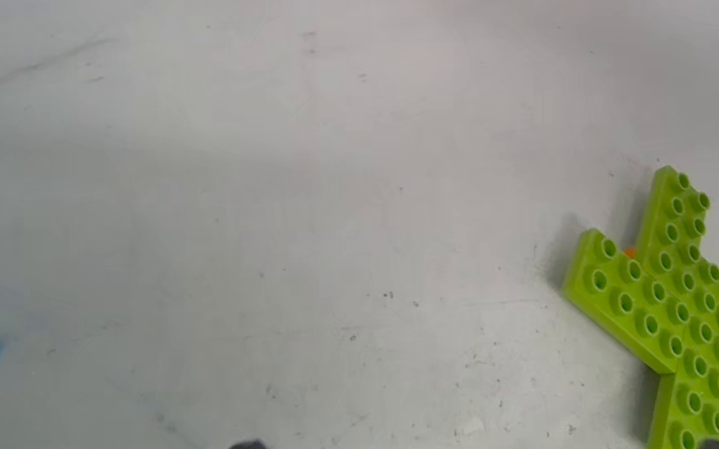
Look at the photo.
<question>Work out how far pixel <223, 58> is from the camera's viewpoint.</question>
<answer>approx. 21.8 cm</answer>
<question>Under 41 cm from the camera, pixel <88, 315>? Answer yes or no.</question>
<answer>yes</answer>
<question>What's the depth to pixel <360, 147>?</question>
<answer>approx. 23.1 cm</answer>
